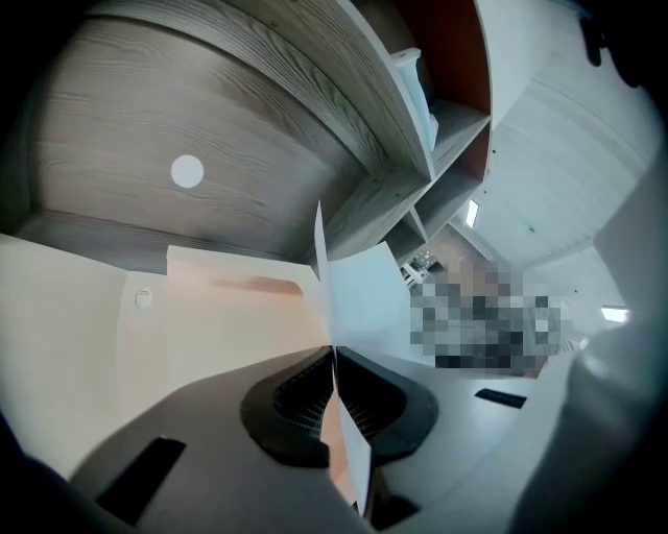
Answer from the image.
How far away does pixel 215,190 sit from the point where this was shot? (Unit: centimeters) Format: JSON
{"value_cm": 20.1}

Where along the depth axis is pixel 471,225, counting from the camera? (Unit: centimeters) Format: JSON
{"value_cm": 302.6}

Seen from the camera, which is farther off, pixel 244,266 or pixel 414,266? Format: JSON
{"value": "pixel 414,266"}

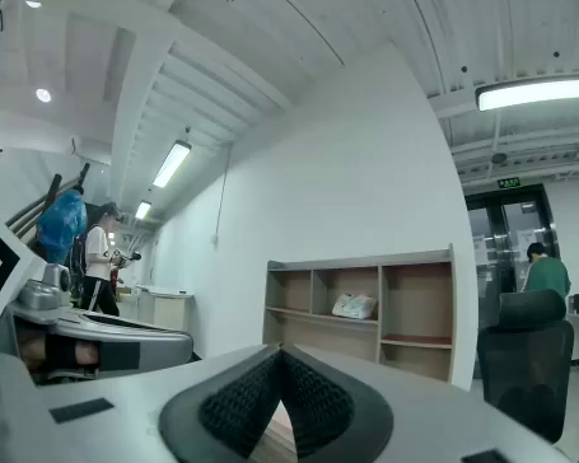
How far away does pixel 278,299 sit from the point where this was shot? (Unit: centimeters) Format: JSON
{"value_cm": 107.3}

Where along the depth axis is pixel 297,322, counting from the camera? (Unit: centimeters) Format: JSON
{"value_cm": 99.4}

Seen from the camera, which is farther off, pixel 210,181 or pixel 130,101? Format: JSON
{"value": "pixel 210,181"}

